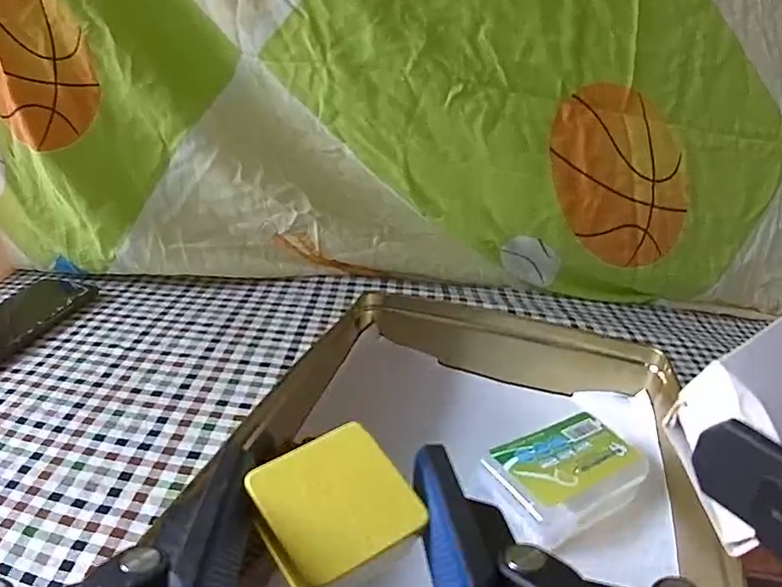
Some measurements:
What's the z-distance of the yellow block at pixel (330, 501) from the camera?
Depth: 10.0 cm.
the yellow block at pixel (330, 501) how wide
It's about 3.0 cm across.
